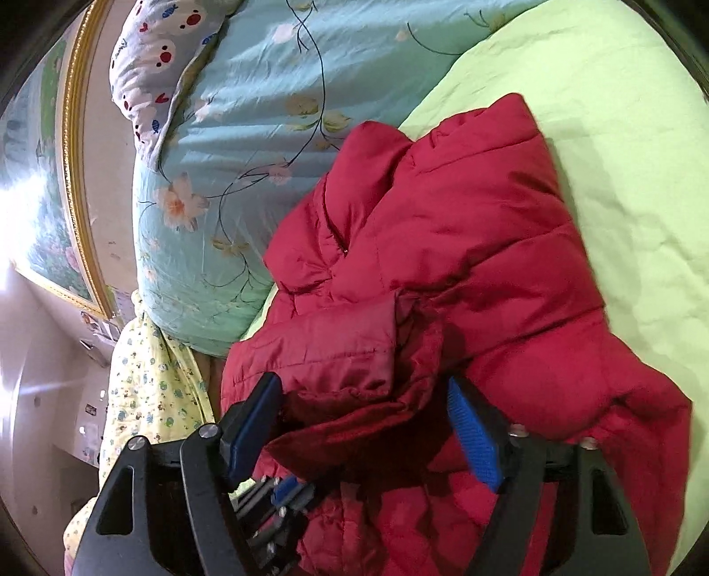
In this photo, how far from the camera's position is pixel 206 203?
0.35 metres

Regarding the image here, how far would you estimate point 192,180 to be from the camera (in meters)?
0.31

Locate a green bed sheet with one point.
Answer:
[621,146]

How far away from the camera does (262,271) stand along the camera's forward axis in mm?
472

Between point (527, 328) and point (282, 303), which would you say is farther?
point (282, 303)

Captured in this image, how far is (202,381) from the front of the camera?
2.302 feet

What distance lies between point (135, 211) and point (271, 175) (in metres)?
0.31

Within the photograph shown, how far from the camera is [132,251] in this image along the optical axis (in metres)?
0.74

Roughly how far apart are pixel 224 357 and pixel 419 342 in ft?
2.76

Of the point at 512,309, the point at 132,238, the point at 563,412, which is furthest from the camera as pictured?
the point at 132,238

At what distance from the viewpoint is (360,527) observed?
0.530ft

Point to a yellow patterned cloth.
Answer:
[146, 390]

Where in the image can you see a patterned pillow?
(160,53)

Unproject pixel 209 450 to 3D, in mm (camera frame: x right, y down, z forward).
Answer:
(-45, 44, 64)

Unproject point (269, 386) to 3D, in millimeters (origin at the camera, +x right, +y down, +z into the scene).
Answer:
(-36, 33, 100)

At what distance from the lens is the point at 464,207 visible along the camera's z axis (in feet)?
0.35

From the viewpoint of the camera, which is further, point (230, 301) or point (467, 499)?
point (230, 301)

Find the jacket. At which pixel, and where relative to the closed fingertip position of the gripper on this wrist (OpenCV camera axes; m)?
(487, 247), offset (0.052, -0.059, -0.026)

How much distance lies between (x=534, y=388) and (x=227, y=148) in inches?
15.42

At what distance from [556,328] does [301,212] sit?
1.021 feet

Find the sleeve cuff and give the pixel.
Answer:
(349,354)

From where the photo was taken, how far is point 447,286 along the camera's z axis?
0.13m
